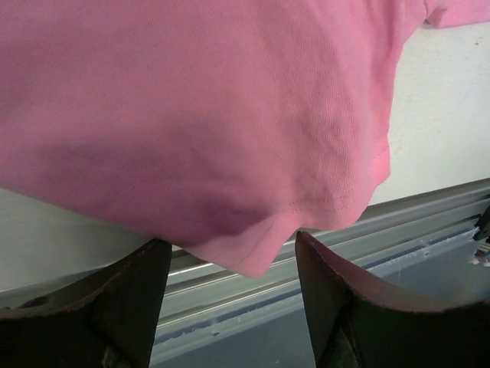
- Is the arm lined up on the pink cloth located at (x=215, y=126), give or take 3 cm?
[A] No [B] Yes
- A
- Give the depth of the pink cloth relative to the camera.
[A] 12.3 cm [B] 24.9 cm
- A
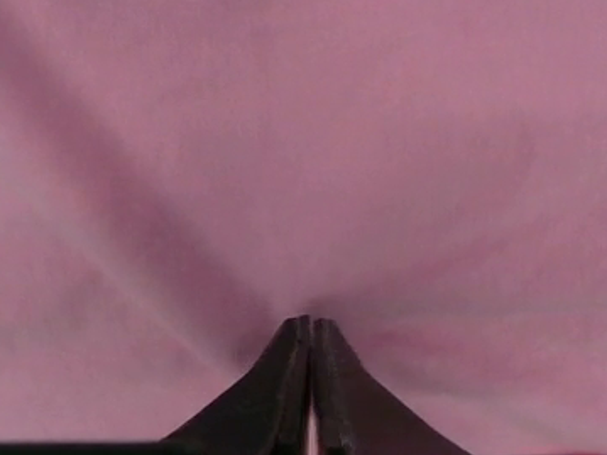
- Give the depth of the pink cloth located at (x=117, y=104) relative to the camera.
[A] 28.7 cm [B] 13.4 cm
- B
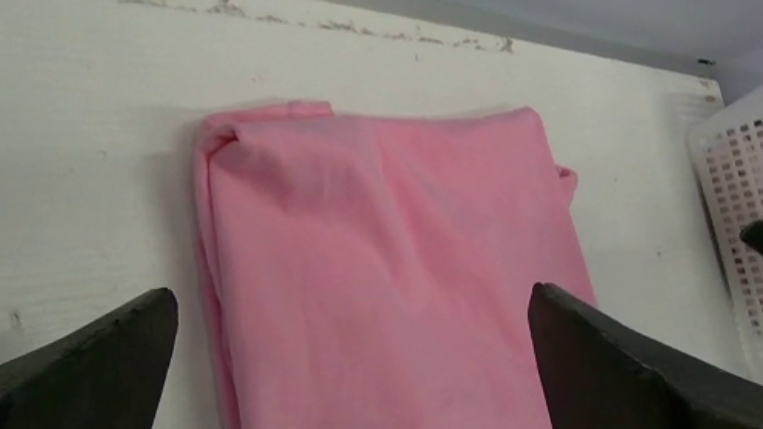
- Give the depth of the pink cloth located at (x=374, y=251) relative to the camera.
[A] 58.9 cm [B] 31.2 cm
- B
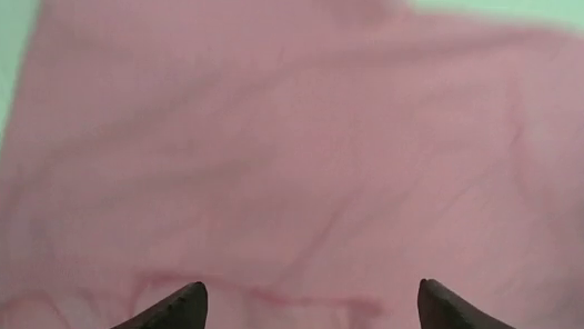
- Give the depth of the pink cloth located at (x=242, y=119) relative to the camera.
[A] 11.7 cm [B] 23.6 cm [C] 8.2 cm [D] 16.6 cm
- B
